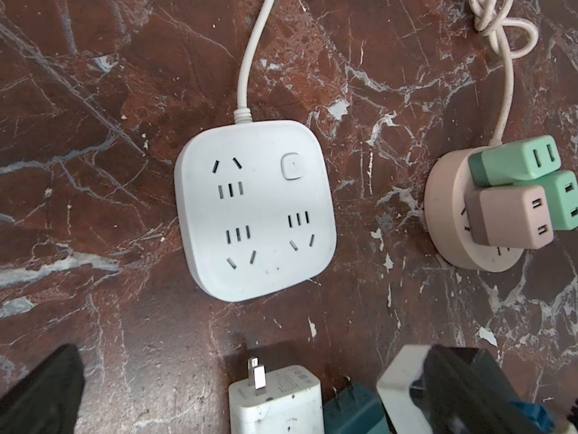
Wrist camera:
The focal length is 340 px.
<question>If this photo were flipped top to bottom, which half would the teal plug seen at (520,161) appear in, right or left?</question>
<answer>Right.</answer>
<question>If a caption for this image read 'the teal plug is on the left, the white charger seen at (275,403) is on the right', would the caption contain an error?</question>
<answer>Yes.</answer>
